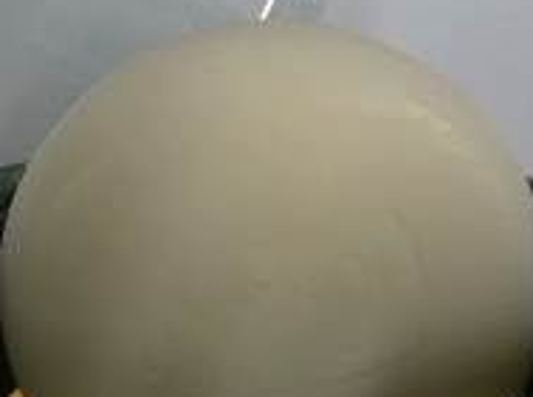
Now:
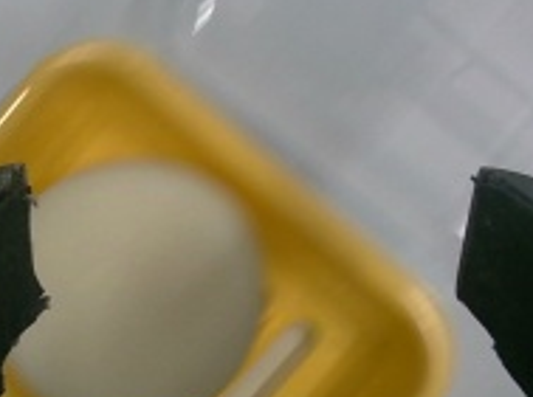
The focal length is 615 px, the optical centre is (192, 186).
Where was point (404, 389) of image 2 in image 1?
out of view
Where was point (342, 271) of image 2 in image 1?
hidden
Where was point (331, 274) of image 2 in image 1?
hidden
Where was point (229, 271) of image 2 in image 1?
out of view
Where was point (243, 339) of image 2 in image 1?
out of view
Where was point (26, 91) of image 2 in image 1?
out of view
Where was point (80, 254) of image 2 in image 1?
out of view
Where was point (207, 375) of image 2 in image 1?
out of view
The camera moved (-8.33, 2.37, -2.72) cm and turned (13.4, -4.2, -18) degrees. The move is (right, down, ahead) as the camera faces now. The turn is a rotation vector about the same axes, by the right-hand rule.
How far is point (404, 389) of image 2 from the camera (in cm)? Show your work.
Same point in image 1: out of view, so can't triangulate
Depth ≈ 15.1 cm
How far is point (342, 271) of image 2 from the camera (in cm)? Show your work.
Same point in image 1: hidden, so can't triangulate
Depth ≈ 16.2 cm
